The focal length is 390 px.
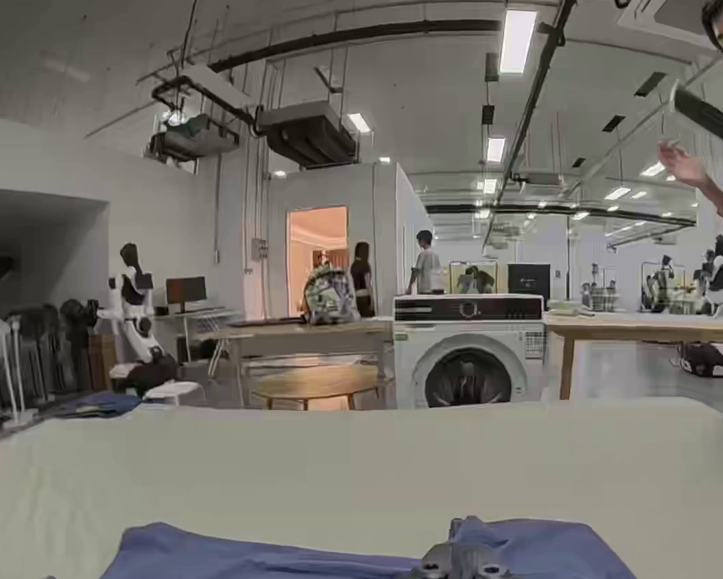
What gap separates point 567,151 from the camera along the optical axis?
787.7 centimetres

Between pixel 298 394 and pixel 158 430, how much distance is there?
0.882m

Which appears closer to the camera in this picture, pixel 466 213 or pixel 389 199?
pixel 389 199

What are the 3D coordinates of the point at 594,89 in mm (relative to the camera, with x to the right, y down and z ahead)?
(4339, -4389, 6467)

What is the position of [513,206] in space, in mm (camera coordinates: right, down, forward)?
(3095, -1857, 7777)

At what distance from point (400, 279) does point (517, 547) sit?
629.8 centimetres

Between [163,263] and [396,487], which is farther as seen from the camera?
[163,263]

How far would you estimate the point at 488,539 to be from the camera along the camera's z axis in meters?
0.353

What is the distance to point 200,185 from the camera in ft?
21.052

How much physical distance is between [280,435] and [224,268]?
5.944 meters

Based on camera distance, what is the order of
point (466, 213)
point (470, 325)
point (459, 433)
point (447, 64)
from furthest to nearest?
point (466, 213), point (447, 64), point (470, 325), point (459, 433)

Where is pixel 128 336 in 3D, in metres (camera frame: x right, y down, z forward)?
(-2.441, 0.349, 3.668)

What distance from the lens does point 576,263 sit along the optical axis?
23.707 ft

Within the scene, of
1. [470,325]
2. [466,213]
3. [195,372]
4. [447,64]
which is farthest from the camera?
[466,213]

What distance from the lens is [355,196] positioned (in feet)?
21.929

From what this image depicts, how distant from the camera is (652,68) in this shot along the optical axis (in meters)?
5.151

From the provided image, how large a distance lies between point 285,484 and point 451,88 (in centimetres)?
837.7

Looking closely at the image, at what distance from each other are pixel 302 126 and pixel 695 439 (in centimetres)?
577.7

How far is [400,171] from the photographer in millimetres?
6947

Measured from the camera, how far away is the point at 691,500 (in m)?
0.358

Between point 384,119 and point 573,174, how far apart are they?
4.381 m

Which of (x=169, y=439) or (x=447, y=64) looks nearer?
(x=169, y=439)

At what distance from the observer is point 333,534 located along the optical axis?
1.478ft
